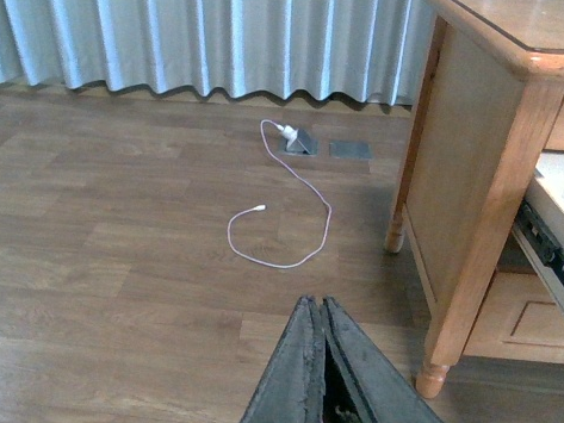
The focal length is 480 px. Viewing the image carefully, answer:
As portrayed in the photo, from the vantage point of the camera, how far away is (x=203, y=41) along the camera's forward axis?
5.369ft

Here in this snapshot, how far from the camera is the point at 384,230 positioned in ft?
3.634

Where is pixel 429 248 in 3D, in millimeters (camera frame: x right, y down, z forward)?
(230, 58, 750)

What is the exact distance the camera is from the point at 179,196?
1.187 meters

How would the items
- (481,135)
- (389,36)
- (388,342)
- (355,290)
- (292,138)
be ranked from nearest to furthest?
(481,135) < (388,342) < (355,290) < (292,138) < (389,36)

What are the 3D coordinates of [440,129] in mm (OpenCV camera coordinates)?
(237, -123, 723)

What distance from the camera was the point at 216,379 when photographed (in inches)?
28.66

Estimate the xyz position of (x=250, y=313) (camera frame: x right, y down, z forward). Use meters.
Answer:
(-0.056, 0.186, 0.856)

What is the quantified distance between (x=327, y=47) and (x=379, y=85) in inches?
10.01

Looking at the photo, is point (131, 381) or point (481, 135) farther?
point (131, 381)

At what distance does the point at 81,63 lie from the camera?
172.7cm

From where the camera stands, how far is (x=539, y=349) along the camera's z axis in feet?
2.047

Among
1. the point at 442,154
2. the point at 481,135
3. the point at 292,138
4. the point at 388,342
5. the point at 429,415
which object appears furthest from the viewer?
the point at 292,138

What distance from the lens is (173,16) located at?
1615 mm

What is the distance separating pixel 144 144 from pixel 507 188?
45.03 inches

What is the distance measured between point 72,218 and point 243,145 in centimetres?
56.7

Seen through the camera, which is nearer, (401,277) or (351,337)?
(351,337)

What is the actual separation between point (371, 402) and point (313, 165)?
4.331 ft

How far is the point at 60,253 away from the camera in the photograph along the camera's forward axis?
97.0 cm

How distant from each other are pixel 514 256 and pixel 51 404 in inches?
25.70

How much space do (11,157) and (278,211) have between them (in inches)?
31.05

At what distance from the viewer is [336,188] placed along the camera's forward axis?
1262 mm

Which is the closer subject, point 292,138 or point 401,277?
point 401,277
